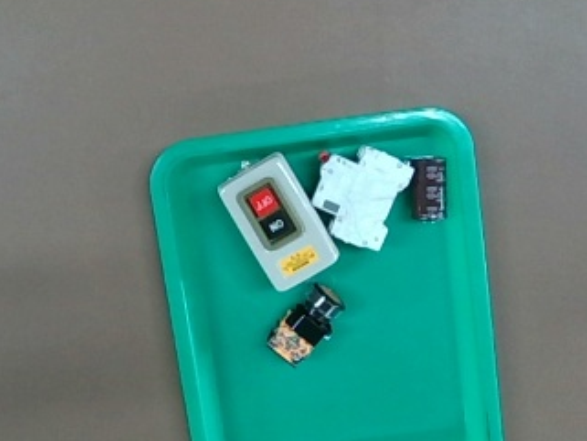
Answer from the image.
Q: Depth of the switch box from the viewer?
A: 55.3 centimeters
